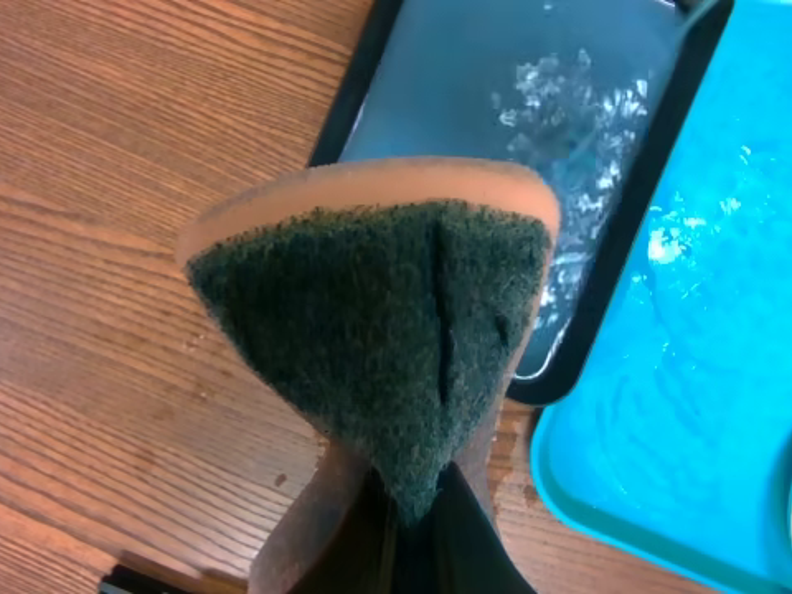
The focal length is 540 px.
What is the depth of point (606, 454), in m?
0.335
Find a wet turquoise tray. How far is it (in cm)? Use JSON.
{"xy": [771, 315], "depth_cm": 33.1}
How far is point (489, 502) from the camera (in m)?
0.339
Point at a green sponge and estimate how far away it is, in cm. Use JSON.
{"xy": [368, 302], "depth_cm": 7.6}
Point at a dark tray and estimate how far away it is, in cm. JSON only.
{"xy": [441, 50], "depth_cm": 33.0}
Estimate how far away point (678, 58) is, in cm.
32.4
